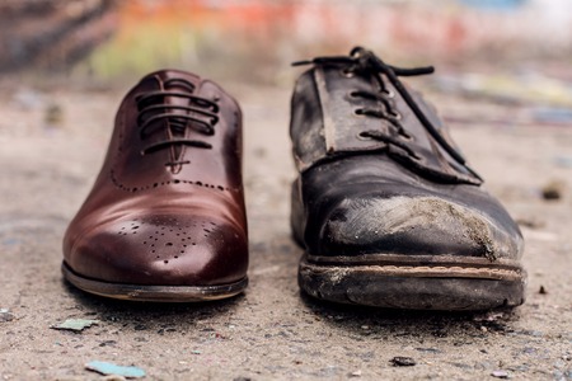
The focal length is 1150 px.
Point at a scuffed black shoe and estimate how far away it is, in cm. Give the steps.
Pixel: (392, 197)
Endpoints: (298, 62), (470, 309)
Span in pixels = sqrt((470 - 298)^2 + (309 - 62)^2) = 301 px
True span: about 15.5 cm
Depth = focal length * true span / span in pixels = 1150 * 15.5 / 301 = 59.2 cm
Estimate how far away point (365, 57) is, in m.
0.691
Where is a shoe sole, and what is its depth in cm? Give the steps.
Pixel: (413, 282)
Endpoints: (299, 277), (525, 285)
Span in pixels = sqrt((525 - 299)^2 + (285 - 277)^2) = 226 px
True span: about 10.8 cm
Depth = focal length * true span / span in pixels = 1150 * 10.8 / 226 = 55.0 cm
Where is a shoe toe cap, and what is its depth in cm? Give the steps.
Pixel: (416, 229)
Endpoints: (324, 224), (517, 234)
Span in pixels = sqrt((517 - 324)^2 + (234 - 224)^2) = 193 px
True span: about 9.5 cm
Depth = focal length * true span / span in pixels = 1150 * 9.5 / 193 = 56.6 cm
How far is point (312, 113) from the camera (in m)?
0.680
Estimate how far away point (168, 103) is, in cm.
67.1
